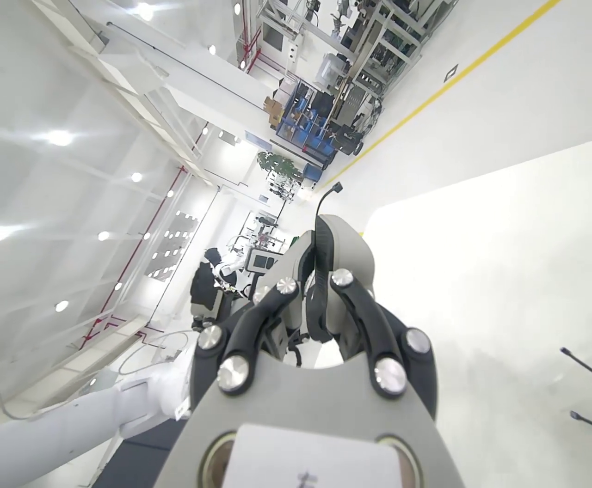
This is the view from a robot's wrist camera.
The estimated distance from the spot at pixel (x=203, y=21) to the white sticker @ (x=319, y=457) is 719cm.
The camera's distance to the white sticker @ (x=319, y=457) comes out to 4cm.
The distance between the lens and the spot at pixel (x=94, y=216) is 457cm.
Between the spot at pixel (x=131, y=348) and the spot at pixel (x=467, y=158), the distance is 851cm.
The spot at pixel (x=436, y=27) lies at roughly 272cm from the camera.
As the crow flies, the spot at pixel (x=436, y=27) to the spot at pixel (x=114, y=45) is 533cm.
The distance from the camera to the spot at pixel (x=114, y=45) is 369cm.
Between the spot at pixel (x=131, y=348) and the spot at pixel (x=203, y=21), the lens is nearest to the spot at pixel (x=203, y=21).
